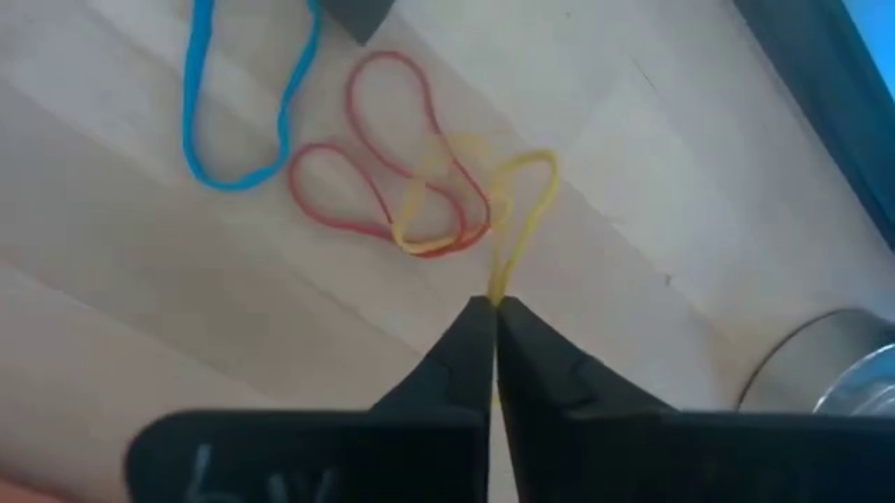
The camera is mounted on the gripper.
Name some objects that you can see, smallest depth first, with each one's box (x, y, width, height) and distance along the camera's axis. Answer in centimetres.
- blue rubber band: [182, 0, 140, 191], 13.6 cm
- dark blue tray: [734, 0, 161, 249], 18.5 cm

